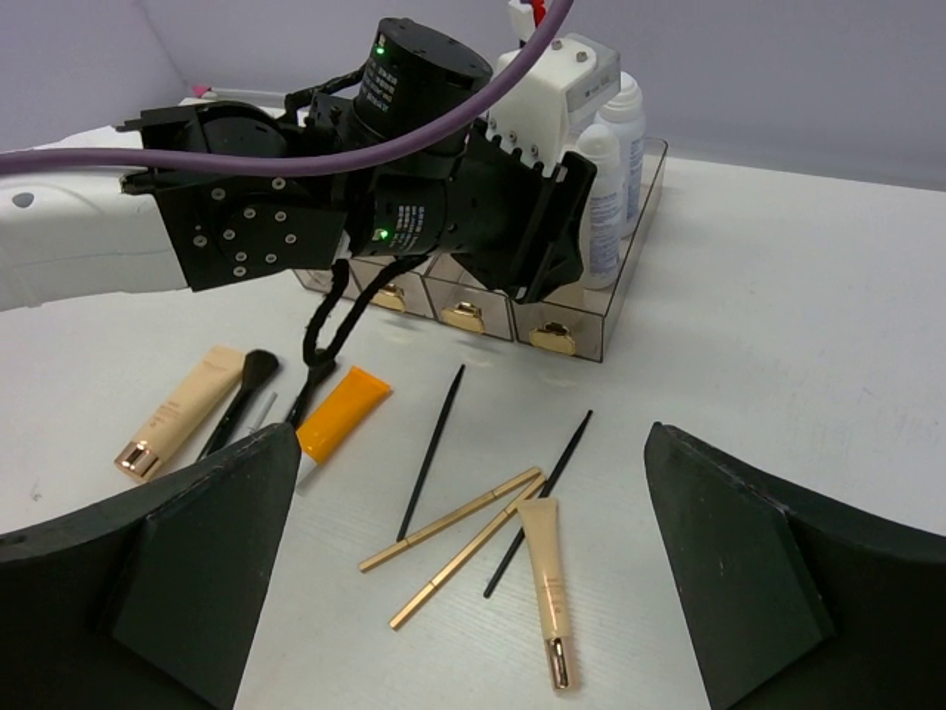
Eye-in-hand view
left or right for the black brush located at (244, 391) Left for the black brush located at (244, 391).
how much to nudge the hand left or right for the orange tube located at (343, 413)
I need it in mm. 106 mm to the left, more or less.
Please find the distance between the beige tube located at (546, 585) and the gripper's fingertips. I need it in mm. Around 279 mm, I'd say.
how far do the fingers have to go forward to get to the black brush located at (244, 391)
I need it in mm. Still 238 mm.
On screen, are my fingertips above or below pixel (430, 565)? The fingertips appear above pixel (430, 565) in the image.
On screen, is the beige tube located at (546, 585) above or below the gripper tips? In the image, the beige tube located at (546, 585) is below the gripper tips.
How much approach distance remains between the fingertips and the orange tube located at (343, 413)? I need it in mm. Close to 202 mm.
